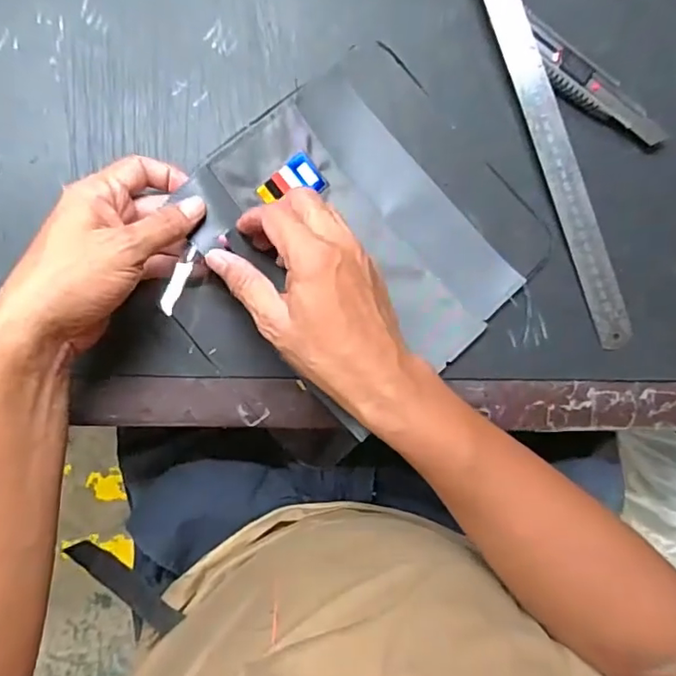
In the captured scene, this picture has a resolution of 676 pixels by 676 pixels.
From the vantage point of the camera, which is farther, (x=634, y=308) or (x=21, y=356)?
(x=634, y=308)

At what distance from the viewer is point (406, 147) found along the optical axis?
1.382ft

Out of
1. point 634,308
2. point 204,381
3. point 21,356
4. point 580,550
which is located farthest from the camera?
point 634,308

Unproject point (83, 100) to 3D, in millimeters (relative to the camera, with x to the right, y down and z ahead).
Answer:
(-180, -168, 390)

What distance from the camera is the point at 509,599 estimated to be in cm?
35.6

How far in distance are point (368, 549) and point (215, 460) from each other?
0.159m

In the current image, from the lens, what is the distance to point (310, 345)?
322mm

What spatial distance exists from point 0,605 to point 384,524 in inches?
9.46

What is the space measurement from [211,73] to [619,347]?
1.238 ft

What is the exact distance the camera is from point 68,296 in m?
0.301

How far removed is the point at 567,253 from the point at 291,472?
0.939 feet

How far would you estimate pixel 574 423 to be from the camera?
1.423 ft

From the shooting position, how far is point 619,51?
442 mm

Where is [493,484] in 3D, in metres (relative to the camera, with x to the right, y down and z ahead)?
(0.090, 0.085, 0.318)

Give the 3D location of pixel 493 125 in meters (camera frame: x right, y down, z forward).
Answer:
(0.120, -0.164, 0.425)

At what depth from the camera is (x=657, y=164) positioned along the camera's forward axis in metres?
0.445

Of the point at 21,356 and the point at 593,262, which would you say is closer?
the point at 21,356

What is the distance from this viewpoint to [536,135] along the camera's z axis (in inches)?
16.93

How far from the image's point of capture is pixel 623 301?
1.426 feet

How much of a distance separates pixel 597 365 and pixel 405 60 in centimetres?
28.2

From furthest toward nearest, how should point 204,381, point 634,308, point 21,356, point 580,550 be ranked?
point 634,308 → point 204,381 → point 580,550 → point 21,356

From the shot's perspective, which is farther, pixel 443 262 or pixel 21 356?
pixel 443 262

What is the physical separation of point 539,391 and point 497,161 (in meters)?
0.182
